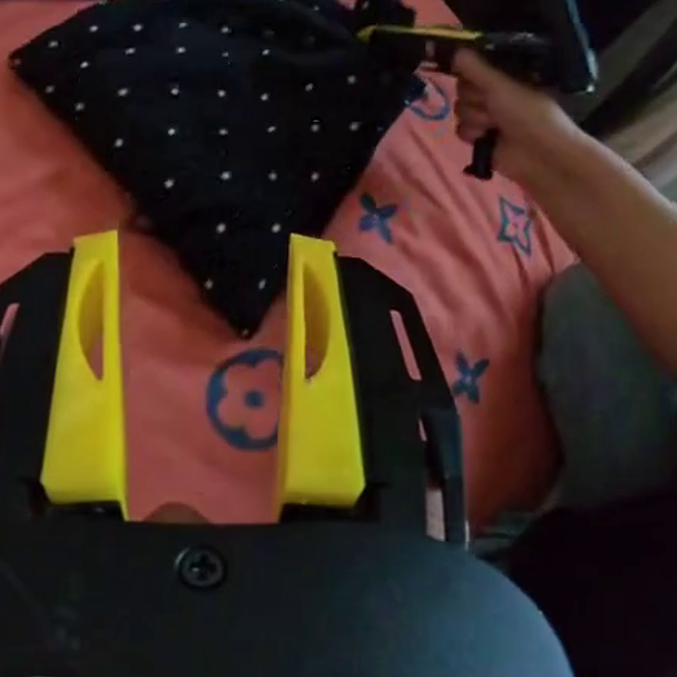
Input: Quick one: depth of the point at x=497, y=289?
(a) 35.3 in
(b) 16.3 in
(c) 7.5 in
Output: b
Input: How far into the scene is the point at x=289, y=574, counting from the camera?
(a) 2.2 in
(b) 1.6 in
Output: a
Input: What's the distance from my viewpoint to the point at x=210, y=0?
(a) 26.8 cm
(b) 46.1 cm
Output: a
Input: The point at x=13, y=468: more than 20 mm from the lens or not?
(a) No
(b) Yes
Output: b
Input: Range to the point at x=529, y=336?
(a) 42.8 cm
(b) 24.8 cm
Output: a
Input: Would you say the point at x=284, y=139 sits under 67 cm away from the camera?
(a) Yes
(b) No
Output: a
